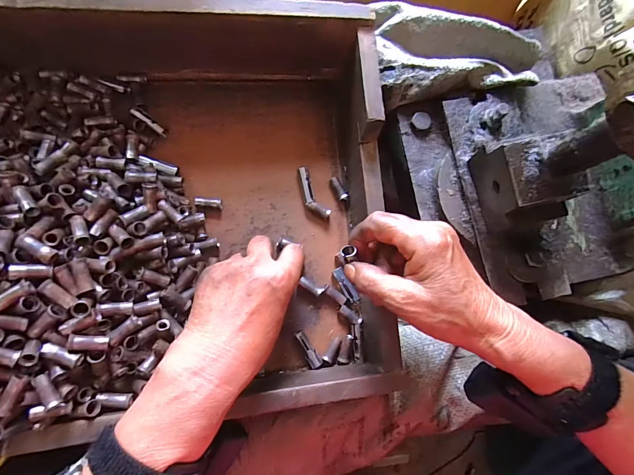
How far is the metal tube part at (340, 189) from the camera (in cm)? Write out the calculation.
Edges: (331, 178), (346, 201)
Physical size ≈ 2.9 cm
Size in pixels = √((346 - 331)² + (201 - 178)²) = 27 px
Focal length ≈ 350 px
Depth = focal length · physical size / size in pixels = 350 · 2.9 / 27 = 37.6 cm
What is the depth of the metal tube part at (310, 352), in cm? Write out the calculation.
Edges: (297, 332), (319, 368)
Physical size ≈ 4.1 cm
Size in pixels = √((319 - 297)² + (368 - 332)²) = 42 px
Depth = focal length · physical size / size in pixels = 350 · 4.1 / 42 = 34.2 cm
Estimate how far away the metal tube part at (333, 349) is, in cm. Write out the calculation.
Edges: (340, 337), (326, 364)
Physical size ≈ 2.9 cm
Size in pixels = √((340 - 326)² + (364 - 337)²) = 30 px
Depth = focal length · physical size / size in pixels = 350 · 2.9 / 30 = 33.8 cm
